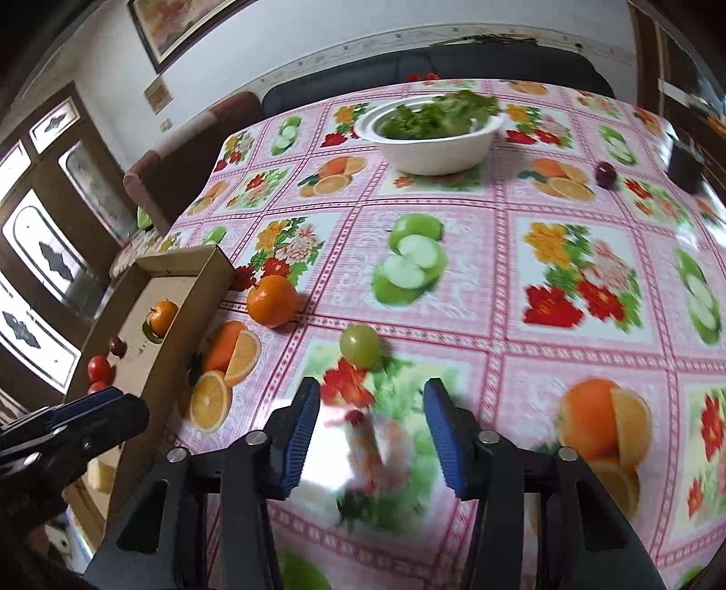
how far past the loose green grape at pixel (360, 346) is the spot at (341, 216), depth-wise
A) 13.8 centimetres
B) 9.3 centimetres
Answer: B) 9.3 centimetres
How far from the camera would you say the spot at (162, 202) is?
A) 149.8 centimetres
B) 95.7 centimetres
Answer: B) 95.7 centimetres
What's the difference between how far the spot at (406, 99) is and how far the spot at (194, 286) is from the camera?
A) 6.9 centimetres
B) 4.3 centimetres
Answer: A) 6.9 centimetres
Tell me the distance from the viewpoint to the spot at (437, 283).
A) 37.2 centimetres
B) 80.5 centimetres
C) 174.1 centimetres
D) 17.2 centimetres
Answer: D) 17.2 centimetres
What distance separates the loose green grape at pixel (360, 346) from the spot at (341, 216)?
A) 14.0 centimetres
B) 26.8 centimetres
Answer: A) 14.0 centimetres
